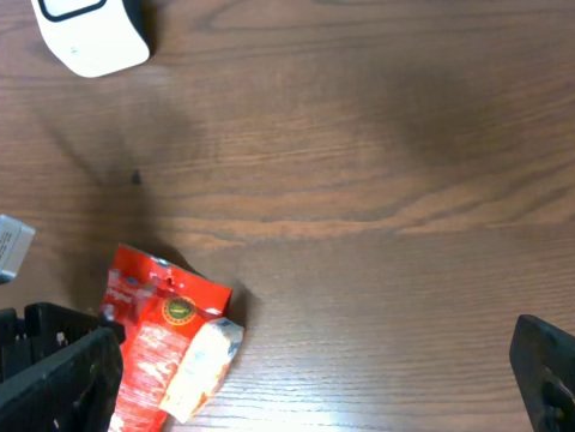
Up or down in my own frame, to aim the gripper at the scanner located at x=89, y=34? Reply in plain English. For pointing at the scanner located at x=89, y=34, the required vertical shift in the end effector's frame is up.
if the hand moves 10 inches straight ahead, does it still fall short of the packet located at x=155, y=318 No
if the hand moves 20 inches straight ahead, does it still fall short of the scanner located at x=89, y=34 No
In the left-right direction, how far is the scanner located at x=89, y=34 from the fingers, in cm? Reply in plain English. The left/right gap between the gripper fingers and the scanner located at x=89, y=34 measures 21.4 centimeters to the left.
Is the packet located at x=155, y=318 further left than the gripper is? Yes
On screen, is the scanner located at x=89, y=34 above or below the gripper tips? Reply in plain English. In the shot, the scanner located at x=89, y=34 is above the gripper tips.
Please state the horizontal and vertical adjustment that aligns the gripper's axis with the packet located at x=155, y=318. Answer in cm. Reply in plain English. The in-plane displacement from the gripper axis to the packet located at x=155, y=318 amounts to 13.3 centimeters to the left and 15.0 centimeters down.
